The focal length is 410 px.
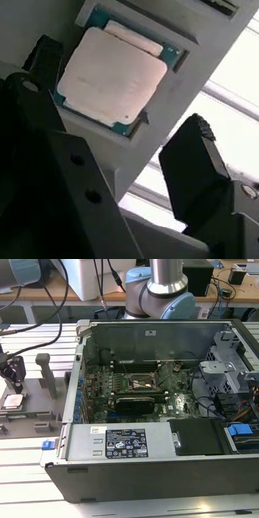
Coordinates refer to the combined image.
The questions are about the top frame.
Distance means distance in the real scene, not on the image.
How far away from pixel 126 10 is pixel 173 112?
0.065 metres

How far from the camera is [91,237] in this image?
69mm

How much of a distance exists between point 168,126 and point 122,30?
6.6 cm

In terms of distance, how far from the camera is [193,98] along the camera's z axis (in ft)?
0.716

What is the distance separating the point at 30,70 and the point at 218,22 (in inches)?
4.20

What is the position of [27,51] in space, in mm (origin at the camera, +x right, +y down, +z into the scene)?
(-51, -39, 199)

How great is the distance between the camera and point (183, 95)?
0.216 meters

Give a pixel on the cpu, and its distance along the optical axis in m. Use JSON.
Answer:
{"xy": [109, 81], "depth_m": 0.194}

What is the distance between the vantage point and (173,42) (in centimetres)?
19.0

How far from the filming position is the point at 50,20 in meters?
0.191

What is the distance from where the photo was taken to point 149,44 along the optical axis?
0.188 meters

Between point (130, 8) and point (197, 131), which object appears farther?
point (130, 8)

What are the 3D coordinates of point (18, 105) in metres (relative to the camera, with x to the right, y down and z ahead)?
(-0.028, -0.006, 0.100)

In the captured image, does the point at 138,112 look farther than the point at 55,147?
Yes

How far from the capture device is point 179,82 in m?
0.212

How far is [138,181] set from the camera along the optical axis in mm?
253

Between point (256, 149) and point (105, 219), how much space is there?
187 mm

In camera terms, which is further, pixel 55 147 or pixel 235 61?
pixel 235 61
